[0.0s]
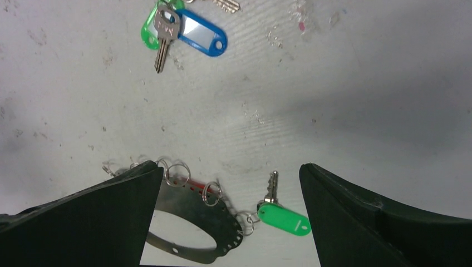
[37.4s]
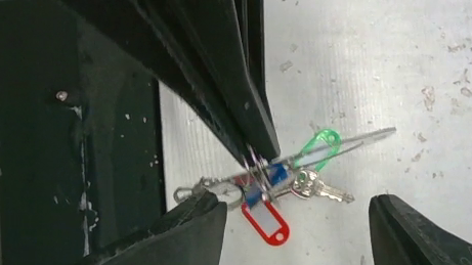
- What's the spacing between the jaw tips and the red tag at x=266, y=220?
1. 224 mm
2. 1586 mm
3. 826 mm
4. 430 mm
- 1. 224 mm
